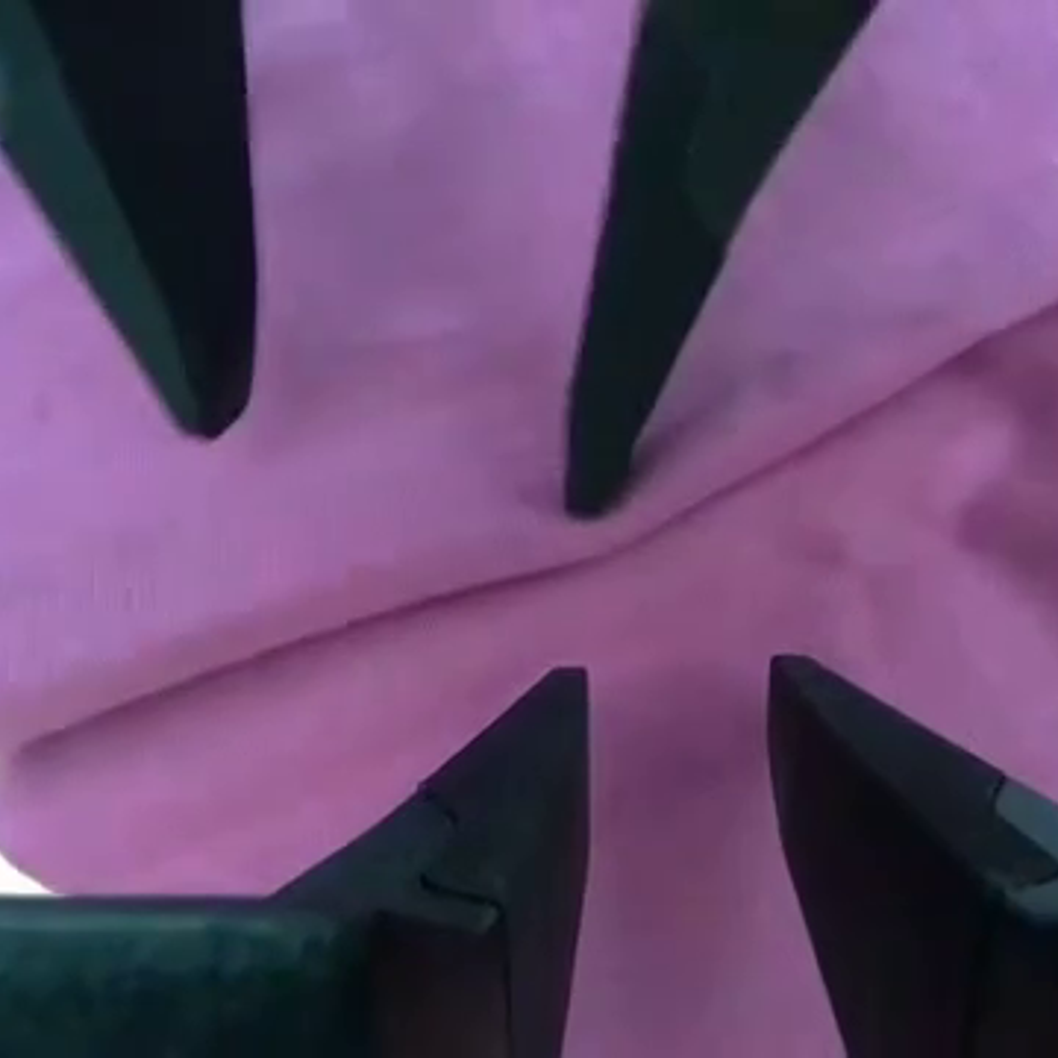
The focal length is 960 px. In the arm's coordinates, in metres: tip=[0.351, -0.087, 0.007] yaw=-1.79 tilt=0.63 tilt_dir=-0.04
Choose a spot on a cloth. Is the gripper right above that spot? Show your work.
Cloth: pixel (668, 692)
Spot straight below the gripper: (684, 715)
Gap right in the picture ≈ -0.002 m
Gap up in the picture ≈ 0.003 m
Picture right, in the arm's axes = (cos(yaw), sin(yaw)) = (cos(-1.79), sin(-1.79)) = (-0.217, -0.976)
Picture up, in the arm's axes = (-sin(yaw), cos(yaw)) = (0.976, -0.217)
Move = gap right × picture right + gap up × picture up = -0.002 × (-0.217, -0.976) + 0.003 × (0.976, -0.217) = (0.003, 0.001) m
Goal = tip + move = (0.351, -0.087) + (0.003, 0.001) = (0.354, -0.086) m
Distance to move = √(0.003² + 0.001²) = 0.003 m
Lined up (within 0.02 m)? 0.003 < 0.02, so yes
